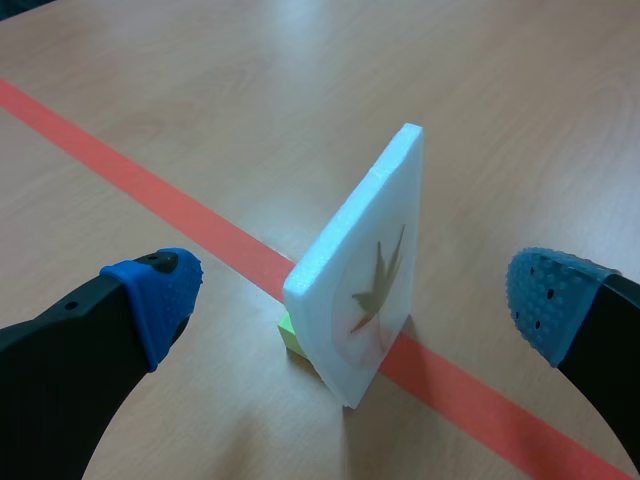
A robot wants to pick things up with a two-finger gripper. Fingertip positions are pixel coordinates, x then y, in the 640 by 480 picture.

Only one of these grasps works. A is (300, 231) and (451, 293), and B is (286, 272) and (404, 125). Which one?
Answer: A

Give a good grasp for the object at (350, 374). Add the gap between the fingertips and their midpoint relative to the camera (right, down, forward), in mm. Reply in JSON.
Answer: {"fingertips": [[312, 232], [429, 303]], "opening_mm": 42, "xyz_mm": [13, 5, 117]}

